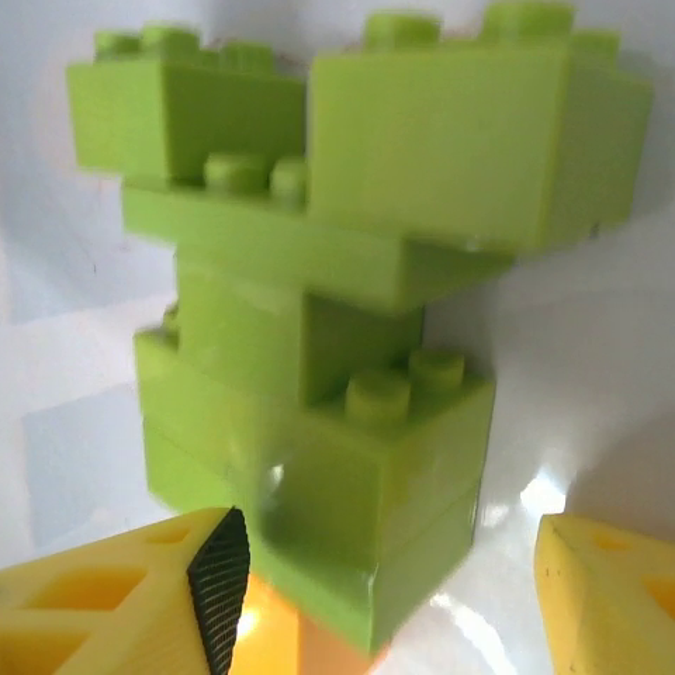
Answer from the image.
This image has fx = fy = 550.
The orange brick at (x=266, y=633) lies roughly 3.3 cm from the fingertips.
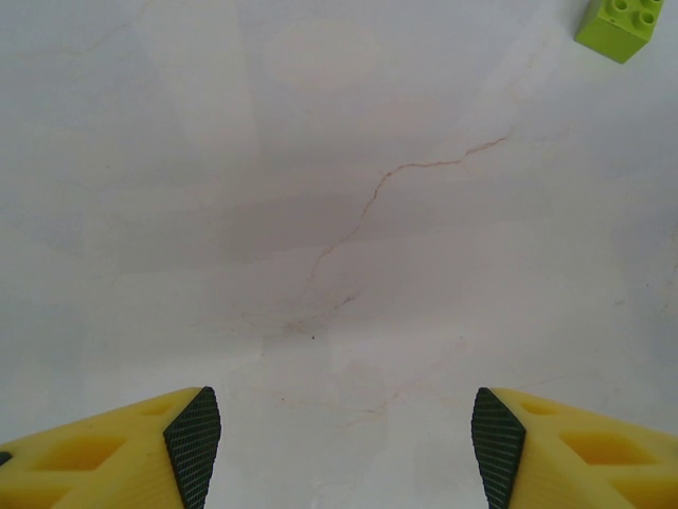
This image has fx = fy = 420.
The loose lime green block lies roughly 24.9 cm from the fingertips.
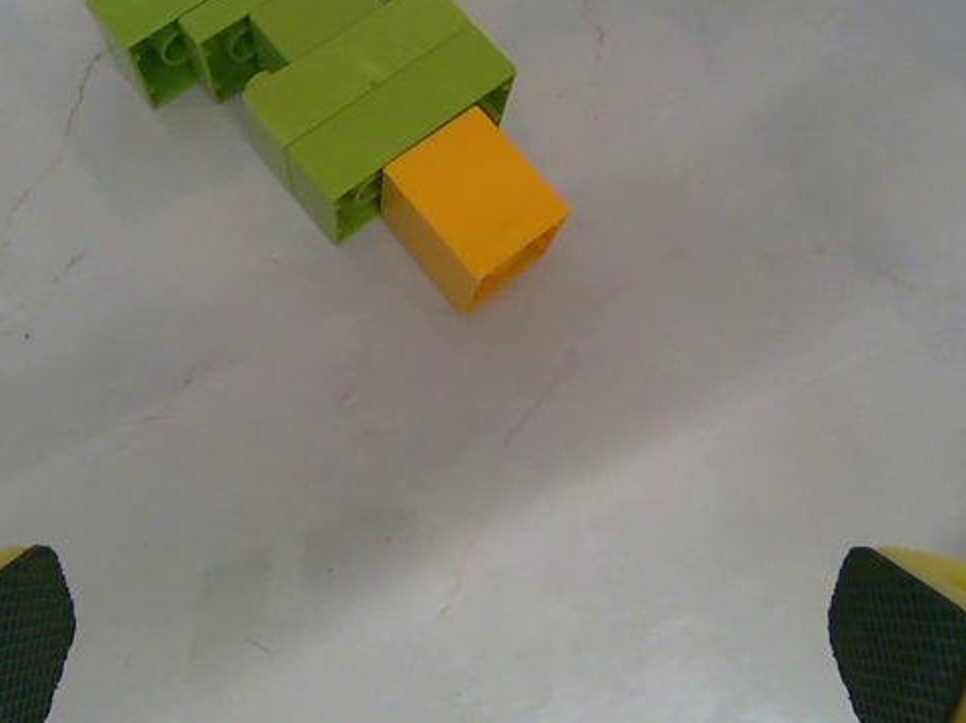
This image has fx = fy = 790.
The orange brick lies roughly 12.1 cm from the fingertips.
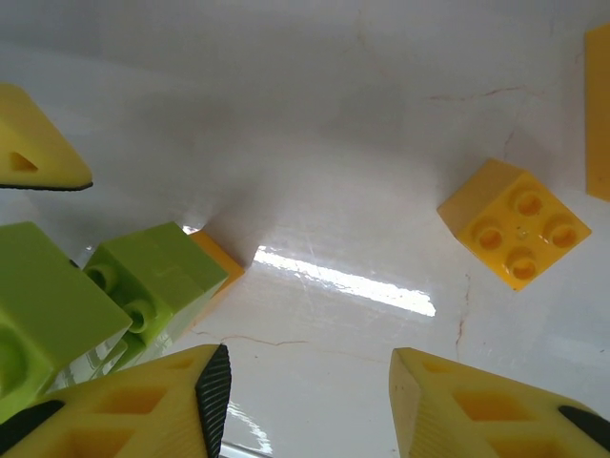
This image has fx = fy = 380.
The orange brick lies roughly 8.5 cm from the fingertips.
